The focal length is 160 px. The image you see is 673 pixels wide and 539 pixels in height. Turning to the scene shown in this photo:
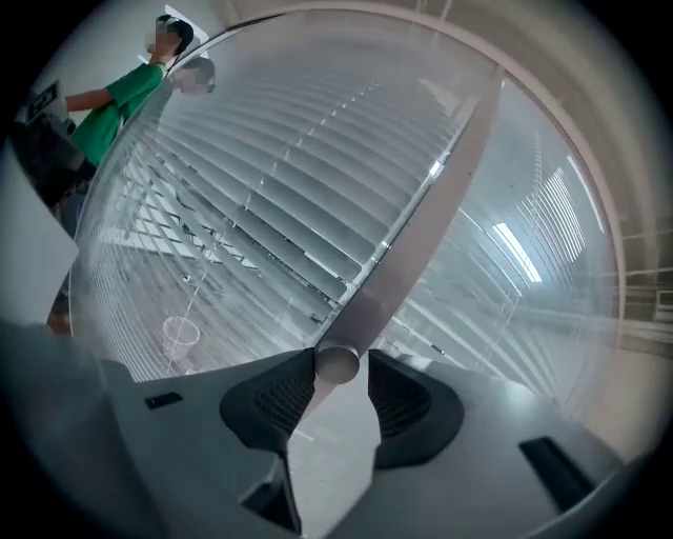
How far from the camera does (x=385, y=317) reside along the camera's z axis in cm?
10.8

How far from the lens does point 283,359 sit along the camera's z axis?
0.07 meters

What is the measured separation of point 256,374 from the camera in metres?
0.06

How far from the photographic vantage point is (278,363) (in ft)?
0.23

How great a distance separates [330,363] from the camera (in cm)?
9.4

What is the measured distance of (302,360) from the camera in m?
0.08

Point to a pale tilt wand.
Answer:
(411, 221)

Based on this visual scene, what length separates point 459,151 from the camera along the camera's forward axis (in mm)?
105
